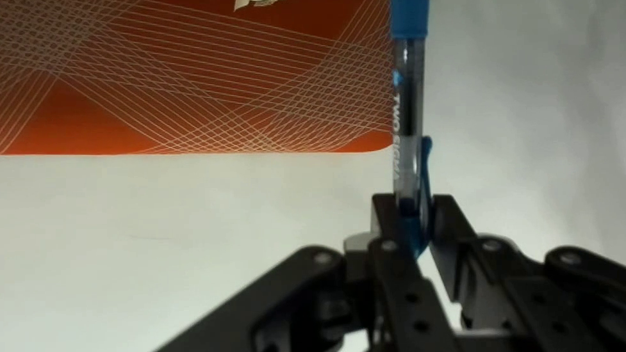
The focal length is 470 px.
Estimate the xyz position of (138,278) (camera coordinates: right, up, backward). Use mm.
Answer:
(-388, -229, -1061)

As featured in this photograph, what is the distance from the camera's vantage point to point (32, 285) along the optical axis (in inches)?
40.76

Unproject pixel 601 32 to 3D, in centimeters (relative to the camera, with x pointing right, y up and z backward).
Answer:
(83.6, 41.7, -133.7)

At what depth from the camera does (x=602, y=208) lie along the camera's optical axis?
1.24m

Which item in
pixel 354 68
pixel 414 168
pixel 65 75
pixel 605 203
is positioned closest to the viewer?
pixel 414 168

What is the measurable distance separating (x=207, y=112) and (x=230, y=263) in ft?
1.17

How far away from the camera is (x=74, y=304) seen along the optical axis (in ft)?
3.41

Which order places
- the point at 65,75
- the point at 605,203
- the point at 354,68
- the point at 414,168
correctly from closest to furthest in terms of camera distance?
the point at 414,168, the point at 65,75, the point at 354,68, the point at 605,203

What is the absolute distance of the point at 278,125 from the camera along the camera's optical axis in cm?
100.7

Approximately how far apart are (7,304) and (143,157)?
16.52 inches

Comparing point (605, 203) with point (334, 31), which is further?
point (605, 203)

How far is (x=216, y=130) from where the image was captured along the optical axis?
989 millimetres

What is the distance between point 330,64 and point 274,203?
0.35 meters

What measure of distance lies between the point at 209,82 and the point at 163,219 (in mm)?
343

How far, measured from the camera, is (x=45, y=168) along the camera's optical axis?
3.516ft

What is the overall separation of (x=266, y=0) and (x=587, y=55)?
0.97 metres

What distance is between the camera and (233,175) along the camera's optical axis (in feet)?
3.69

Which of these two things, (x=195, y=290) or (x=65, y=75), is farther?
(x=195, y=290)

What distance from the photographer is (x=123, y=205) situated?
1.08 metres

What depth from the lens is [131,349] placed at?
3.412 feet

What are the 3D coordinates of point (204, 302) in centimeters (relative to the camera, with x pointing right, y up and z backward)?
(-24.6, -28.6, -107.1)

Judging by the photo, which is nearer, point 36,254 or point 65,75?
point 65,75

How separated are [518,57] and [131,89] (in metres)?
1.01
